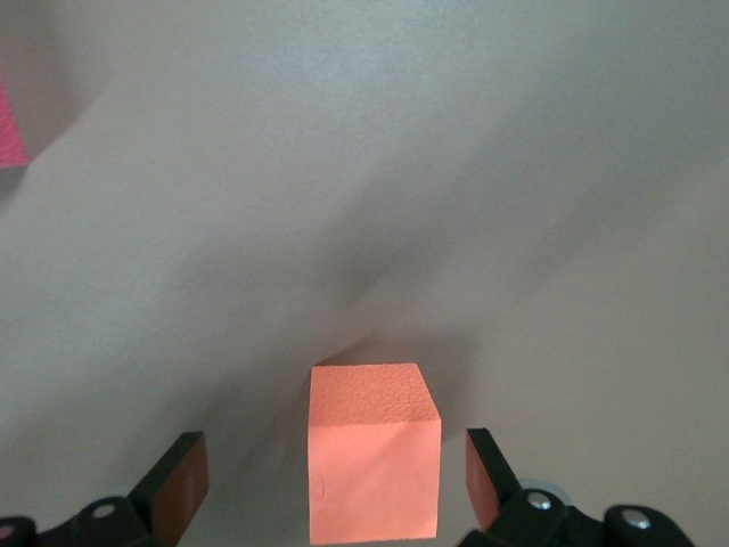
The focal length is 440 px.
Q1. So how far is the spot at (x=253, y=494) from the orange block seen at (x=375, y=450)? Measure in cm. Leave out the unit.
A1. 11.6

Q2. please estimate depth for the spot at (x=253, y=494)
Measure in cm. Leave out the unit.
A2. 25.3

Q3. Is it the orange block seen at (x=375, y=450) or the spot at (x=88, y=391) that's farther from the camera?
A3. spot at (x=88, y=391)

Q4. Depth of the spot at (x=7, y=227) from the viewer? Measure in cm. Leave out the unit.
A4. 20.8

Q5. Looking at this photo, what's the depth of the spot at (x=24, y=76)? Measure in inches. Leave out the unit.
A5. 7.7

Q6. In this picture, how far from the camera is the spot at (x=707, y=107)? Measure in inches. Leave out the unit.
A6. 8.8

